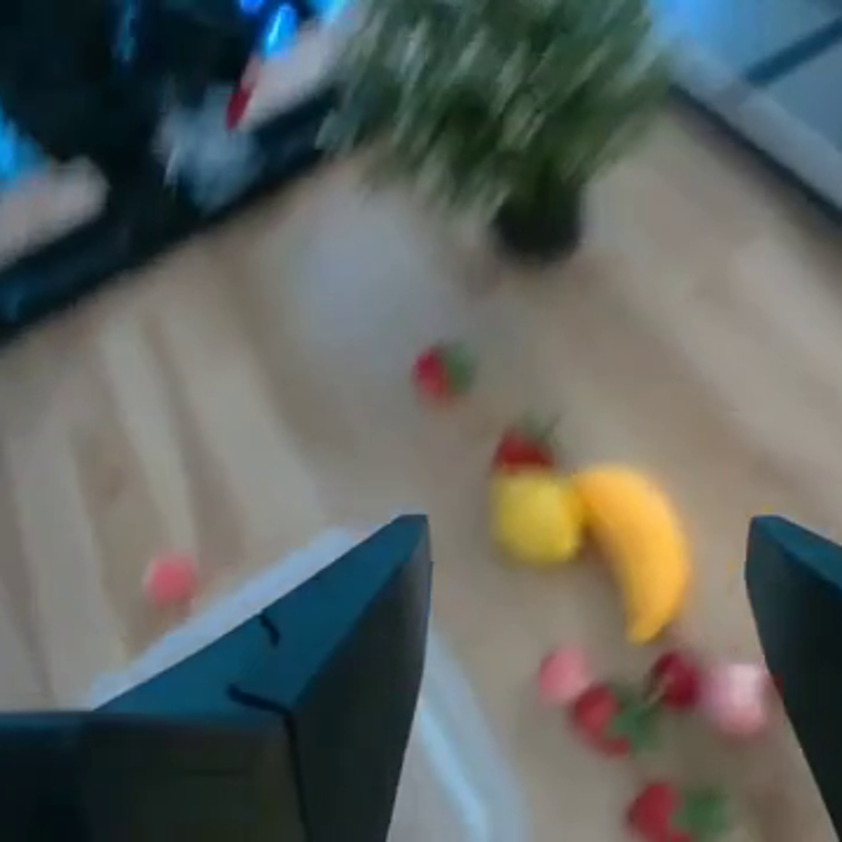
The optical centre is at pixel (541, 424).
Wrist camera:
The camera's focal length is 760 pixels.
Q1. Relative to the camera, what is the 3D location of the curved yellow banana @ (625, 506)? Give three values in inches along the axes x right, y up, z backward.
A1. (1.8, -1.7, -15.2)

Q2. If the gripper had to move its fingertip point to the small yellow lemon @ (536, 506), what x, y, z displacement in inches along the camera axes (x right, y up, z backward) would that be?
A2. (-0.4, -1.0, -11.0)

